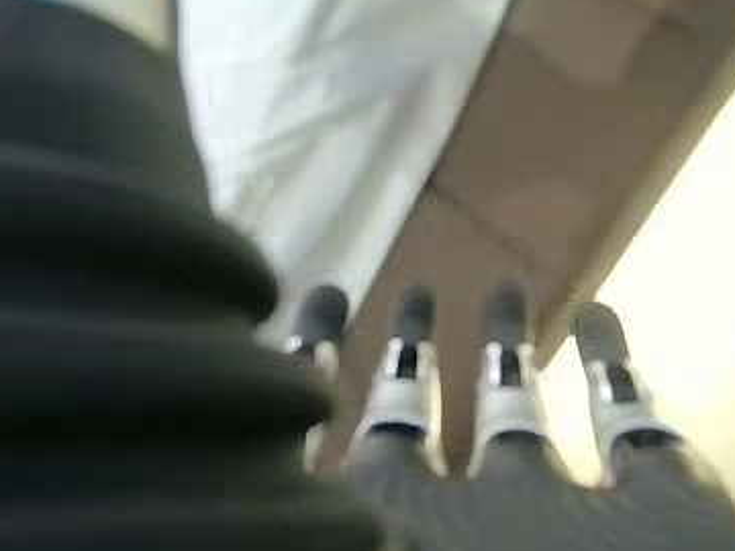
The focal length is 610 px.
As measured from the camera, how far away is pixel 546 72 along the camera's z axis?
47.5 centimetres

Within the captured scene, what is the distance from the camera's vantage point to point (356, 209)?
1.748ft

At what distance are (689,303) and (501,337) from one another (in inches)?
18.27

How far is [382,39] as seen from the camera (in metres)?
0.461

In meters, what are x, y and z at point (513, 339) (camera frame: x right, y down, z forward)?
(0.042, 0.019, 0.172)

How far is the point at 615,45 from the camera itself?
1.453ft

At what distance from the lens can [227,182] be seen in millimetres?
495

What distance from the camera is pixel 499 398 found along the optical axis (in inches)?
5.98

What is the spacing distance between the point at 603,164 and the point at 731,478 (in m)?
0.321

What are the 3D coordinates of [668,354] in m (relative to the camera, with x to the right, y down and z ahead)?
(0.288, 0.076, 0.564)

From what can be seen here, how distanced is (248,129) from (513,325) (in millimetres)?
356

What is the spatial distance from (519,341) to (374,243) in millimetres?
393

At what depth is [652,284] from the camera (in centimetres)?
56.9

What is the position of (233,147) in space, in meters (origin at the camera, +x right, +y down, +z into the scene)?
(-0.105, -0.100, 0.489)

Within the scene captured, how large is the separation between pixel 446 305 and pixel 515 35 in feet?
0.760

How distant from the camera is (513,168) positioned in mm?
494

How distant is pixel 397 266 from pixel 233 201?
0.158 m

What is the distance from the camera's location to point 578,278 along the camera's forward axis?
46.9 cm
